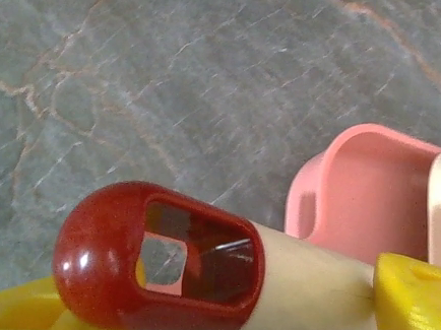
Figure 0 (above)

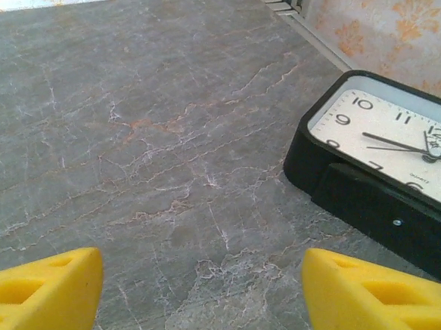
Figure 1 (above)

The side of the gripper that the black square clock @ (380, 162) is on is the right.
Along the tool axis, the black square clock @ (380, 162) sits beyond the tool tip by 8.4 centimeters.
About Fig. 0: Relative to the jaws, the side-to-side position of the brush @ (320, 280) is 1.3 centimeters to the right.
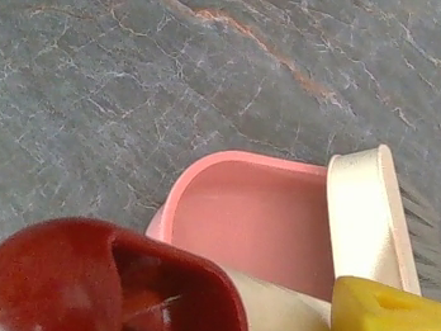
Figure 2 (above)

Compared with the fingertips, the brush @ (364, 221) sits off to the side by 5.0 centimeters to the right.
